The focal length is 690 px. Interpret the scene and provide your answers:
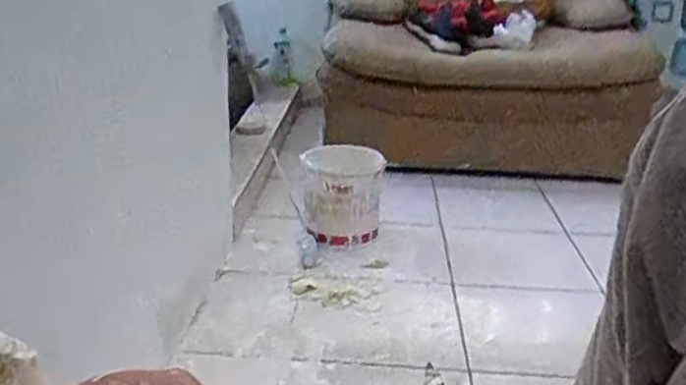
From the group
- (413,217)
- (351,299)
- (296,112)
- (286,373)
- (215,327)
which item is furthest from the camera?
(296,112)

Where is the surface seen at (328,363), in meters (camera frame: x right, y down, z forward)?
(-0.023, 0.279, 1.122)

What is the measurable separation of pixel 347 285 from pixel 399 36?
878 mm

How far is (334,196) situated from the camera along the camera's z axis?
1509 mm

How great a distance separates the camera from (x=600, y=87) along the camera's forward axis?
200.2 centimetres

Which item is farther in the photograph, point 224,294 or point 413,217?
point 413,217

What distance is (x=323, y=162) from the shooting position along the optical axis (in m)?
1.494

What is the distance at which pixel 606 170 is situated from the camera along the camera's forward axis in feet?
6.412

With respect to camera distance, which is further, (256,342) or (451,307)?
(451,307)

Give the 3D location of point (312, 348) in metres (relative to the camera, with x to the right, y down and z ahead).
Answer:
(-0.052, 0.262, 1.160)

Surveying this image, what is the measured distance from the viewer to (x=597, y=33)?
2.055 meters

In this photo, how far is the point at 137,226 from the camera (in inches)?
63.00

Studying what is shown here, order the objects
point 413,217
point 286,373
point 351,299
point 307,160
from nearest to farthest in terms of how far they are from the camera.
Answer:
point 286,373, point 351,299, point 307,160, point 413,217

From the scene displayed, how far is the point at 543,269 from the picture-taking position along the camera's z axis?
1.485m

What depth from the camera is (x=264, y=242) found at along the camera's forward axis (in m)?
1.508

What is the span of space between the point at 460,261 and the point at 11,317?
102.3cm

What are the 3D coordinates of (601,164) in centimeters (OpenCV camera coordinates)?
(73.6, -8.0, 196.2)

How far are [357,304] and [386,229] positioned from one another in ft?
1.006

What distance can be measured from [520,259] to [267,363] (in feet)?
2.174

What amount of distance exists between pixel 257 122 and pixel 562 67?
3.301 ft

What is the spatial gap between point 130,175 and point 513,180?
1.005m

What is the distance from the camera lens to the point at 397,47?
1.945 metres
